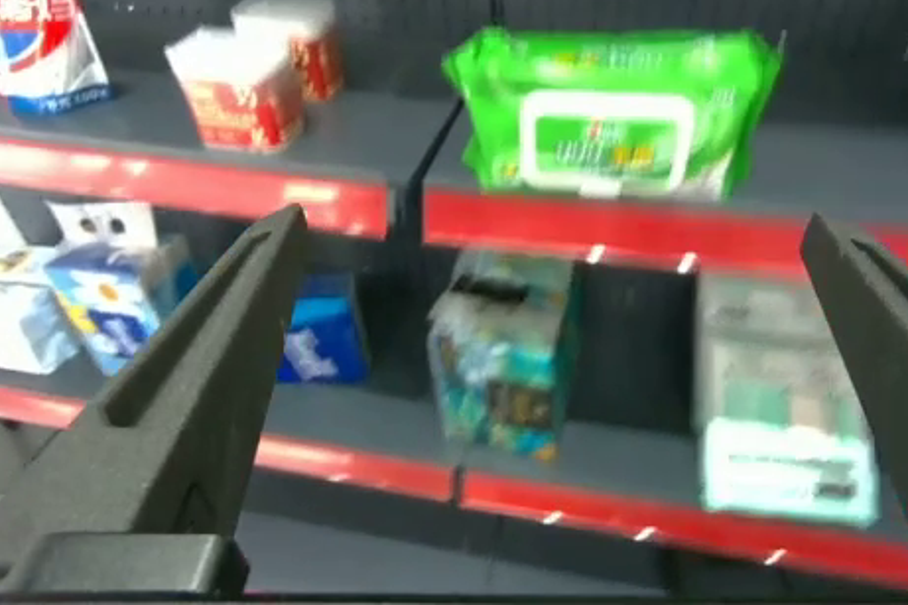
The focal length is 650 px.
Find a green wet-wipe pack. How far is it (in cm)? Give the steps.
Location: (615, 113)
Endpoints: (468, 111), (758, 115)
Span in pixels = sqrt((758 - 468)**2 + (115 - 111)**2) = 290 px
Physical span ~ 19.6 cm
Distance = focal length * physical span / span in pixels = 650 * 19.6 / 290 = 43.9 cm
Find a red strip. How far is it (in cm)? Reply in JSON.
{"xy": [203, 188], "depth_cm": 52.5}
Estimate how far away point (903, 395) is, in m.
0.095
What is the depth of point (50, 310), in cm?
81.8
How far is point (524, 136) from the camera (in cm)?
45.2
